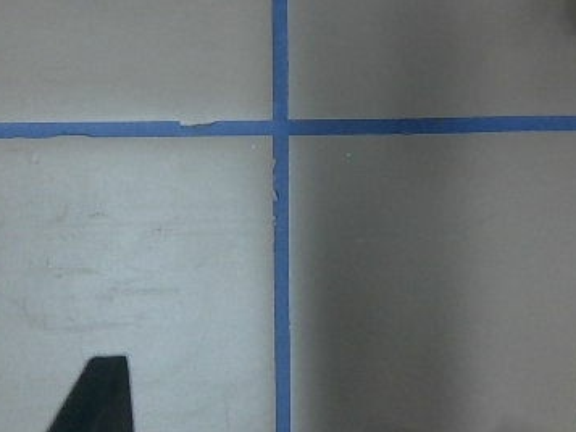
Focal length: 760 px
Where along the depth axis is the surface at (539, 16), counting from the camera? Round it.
18 inches.
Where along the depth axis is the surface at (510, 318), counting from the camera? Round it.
19 inches.
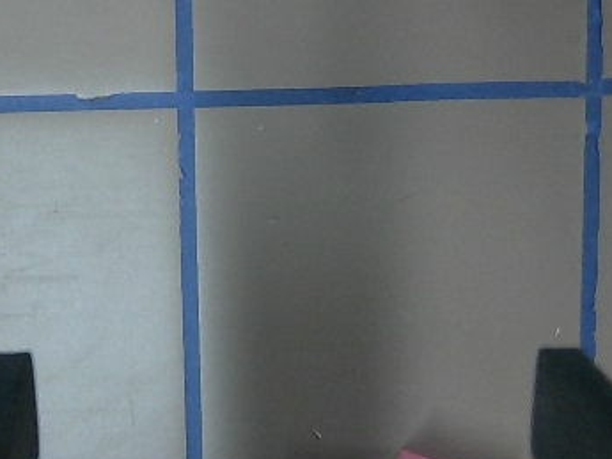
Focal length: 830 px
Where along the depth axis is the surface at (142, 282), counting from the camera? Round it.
19 inches.
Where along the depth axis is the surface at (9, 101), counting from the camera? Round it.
18 inches.
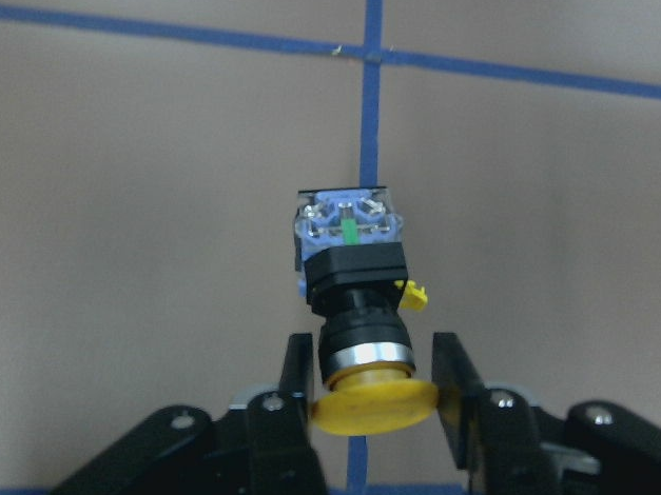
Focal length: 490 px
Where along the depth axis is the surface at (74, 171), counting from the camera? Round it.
10 inches.
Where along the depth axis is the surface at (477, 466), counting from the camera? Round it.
4 inches.
